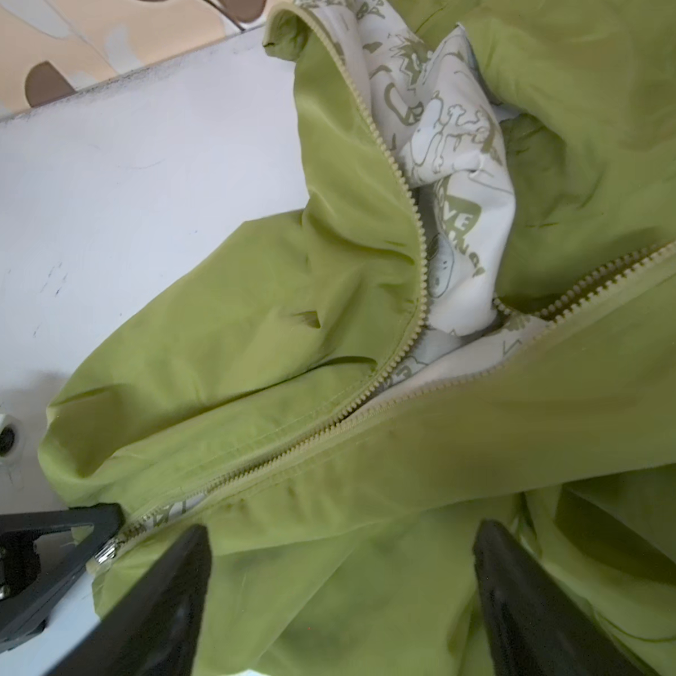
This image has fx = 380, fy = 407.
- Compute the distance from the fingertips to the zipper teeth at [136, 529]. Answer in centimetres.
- 21.7 centimetres
